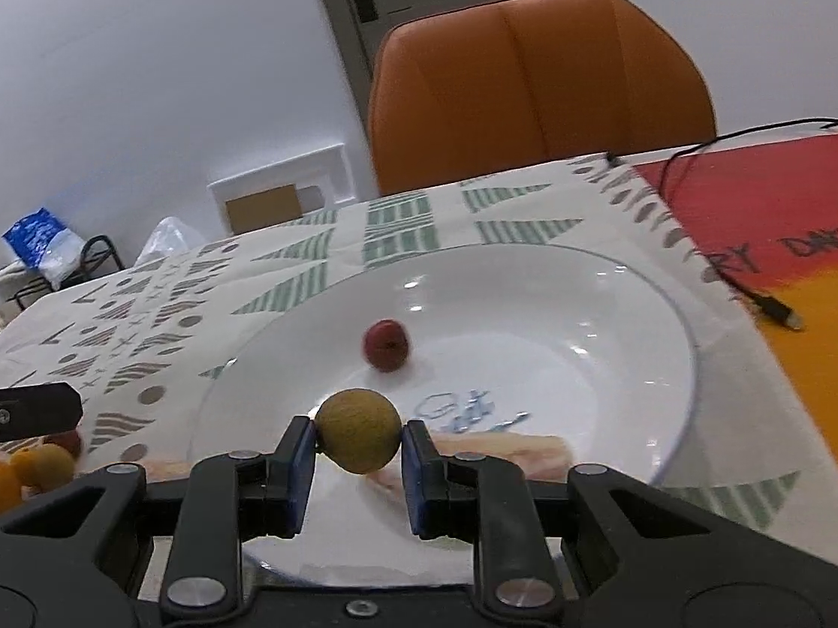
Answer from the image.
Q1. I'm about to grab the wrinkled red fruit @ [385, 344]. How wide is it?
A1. ~2.4 cm.

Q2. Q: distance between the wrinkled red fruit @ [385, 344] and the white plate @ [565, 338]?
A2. ~8.9 cm.

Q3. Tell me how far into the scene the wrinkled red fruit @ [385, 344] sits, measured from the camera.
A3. ~28.1 cm.

